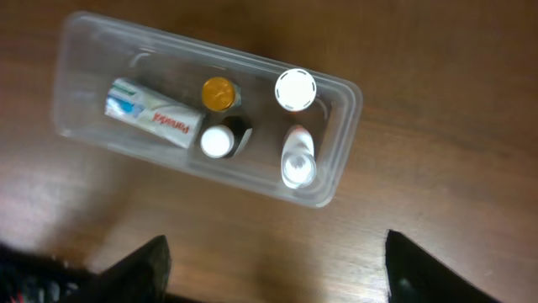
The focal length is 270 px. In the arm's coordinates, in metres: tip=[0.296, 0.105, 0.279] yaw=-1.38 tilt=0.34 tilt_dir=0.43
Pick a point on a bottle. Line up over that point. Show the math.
Bottle: pixel (298, 165)
Where the gripper would land: (281, 172)
Error right in the image ≈ 0.015 m
Error up in the image ≈ 0.007 m
Image right, in the arm's axes = (cos(yaw), sin(yaw)) = (cos(-1.38), sin(-1.38)) = (0.190, -0.982)
Image up, in the arm's axes = (-sin(yaw), cos(yaw)) = (0.982, 0.190)
Move = error right × image right + error up × image up = 0.015 × (0.190, -0.982) + 0.007 × (0.982, 0.190) = (0.010, -0.013) m
Target = tip + move = (0.296, 0.105) + (0.010, -0.013) = (0.306, 0.092) m
Distance to move = √(0.010² + (-0.013)²) = 0.016 m
Lined up already (within 0.02 m)? 0.016 < 0.02, so yes
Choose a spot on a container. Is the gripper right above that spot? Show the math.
Container: pixel (113, 50)
Where the gripper would land: (281, 172)
Error right in the image ≈ -0.246 m
Error up in the image ≈ 0.146 m
Image right, in the arm's axes = (cos(yaw), sin(yaw)) = (cos(-1.38), sin(-1.38)) = (0.190, -0.982)
Image up, in the arm's axes = (-sin(yaw), cos(yaw)) = (0.982, 0.190)
Move = error right × image right + error up × image up = -0.246 × (0.190, -0.982) + 0.146 × (0.982, 0.190) = (0.097, 0.269) m
Target = tip + move = (0.296, 0.105) + (0.097, 0.269) = (0.393, 0.374) m
Distance to move = √(0.097² + 0.269²) = 0.286 m
Lined up (within 0.02 m)? 0.286 ≥ 0.02, so no
